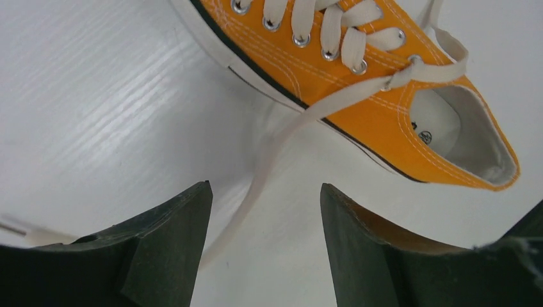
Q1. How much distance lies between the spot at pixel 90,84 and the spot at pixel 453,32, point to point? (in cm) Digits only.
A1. 25

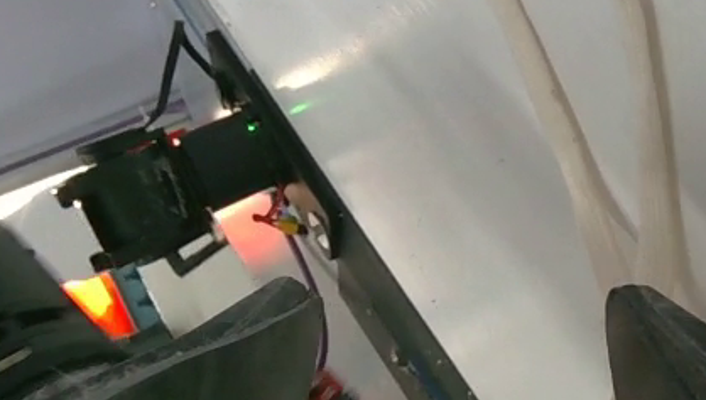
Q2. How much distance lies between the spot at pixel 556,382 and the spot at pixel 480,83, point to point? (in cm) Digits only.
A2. 14

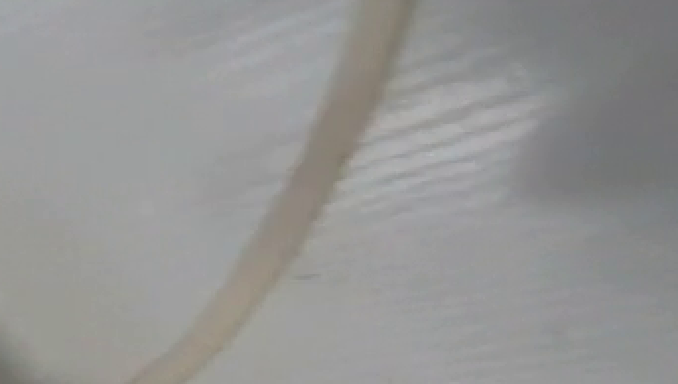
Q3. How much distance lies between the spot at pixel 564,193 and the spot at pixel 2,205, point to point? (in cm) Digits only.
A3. 15

